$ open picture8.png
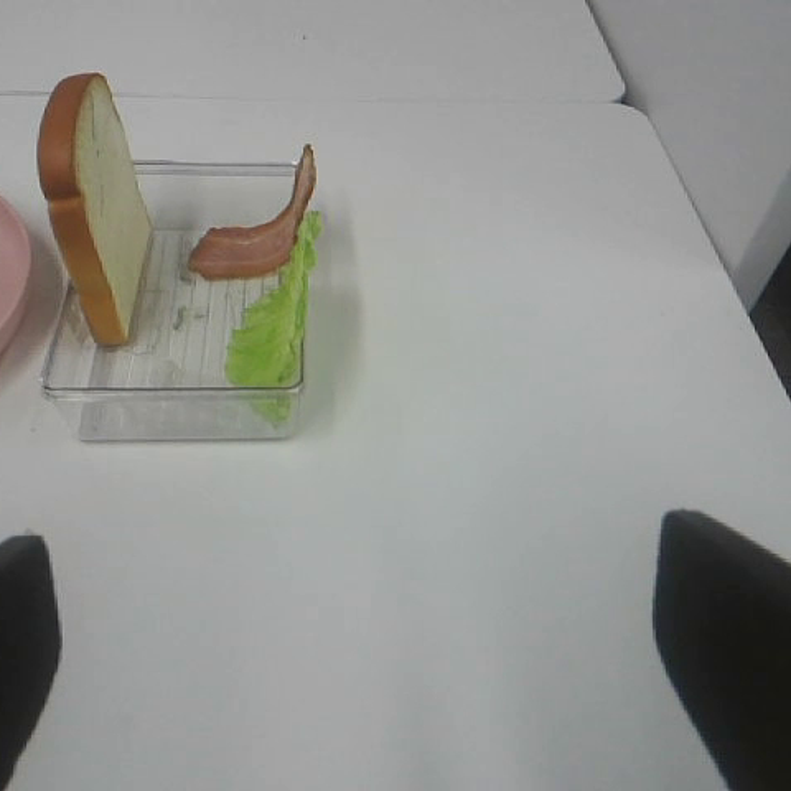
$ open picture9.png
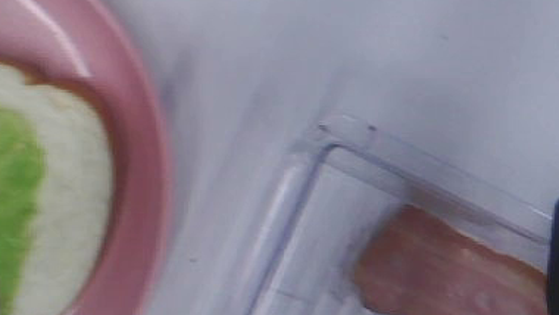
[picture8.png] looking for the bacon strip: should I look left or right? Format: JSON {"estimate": "left"}
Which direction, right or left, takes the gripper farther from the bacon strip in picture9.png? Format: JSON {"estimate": "left"}
